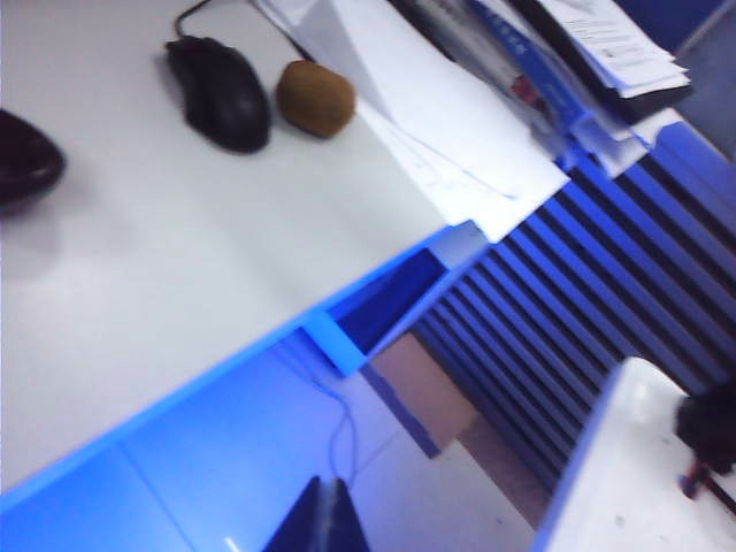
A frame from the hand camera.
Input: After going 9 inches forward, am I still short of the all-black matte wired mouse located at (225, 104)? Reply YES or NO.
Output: YES
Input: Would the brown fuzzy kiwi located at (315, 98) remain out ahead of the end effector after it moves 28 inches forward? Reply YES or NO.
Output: NO
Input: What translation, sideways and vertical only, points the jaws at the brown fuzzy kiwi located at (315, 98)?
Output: Slide 1.8 inches left and 0.0 inches up.
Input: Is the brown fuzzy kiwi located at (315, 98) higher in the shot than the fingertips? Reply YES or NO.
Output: YES.
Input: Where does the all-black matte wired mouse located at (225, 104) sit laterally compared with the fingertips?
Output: Probably 4.2 inches left.
